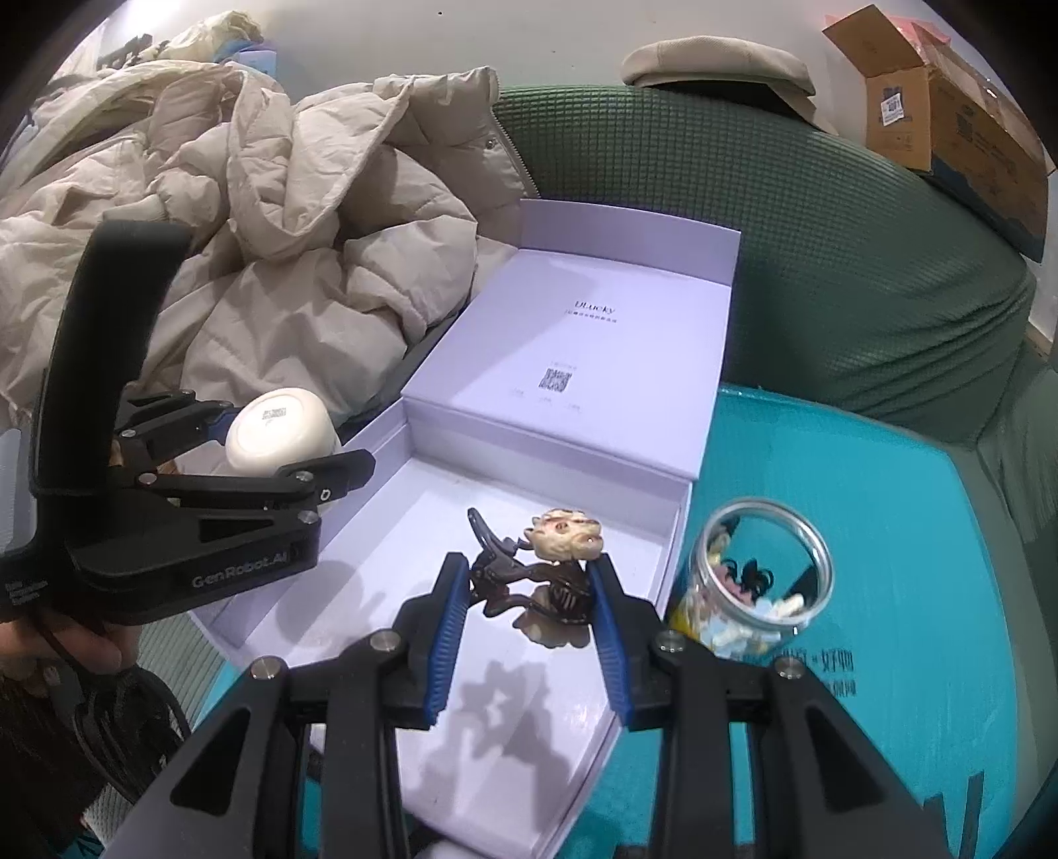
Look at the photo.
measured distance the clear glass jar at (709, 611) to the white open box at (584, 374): 181 millimetres
